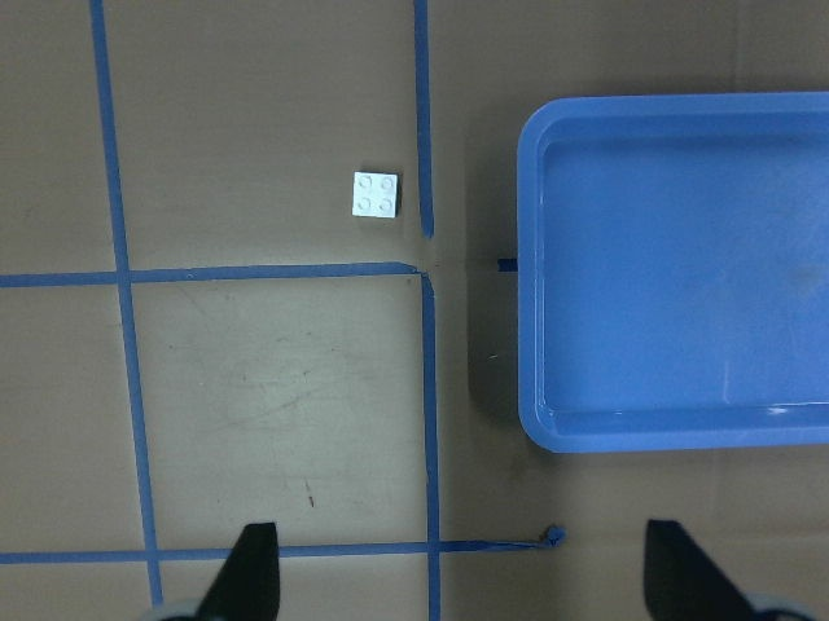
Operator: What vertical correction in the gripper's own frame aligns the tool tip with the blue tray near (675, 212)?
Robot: It's 3.9in up in the gripper's frame.
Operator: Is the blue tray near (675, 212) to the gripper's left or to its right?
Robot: From what I can see, right.
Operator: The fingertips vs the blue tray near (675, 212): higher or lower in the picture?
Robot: The fingertips are lower in the picture.
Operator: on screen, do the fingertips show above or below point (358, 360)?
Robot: The fingertips appear below point (358, 360) in the image.
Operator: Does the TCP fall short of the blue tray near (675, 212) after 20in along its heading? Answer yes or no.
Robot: no
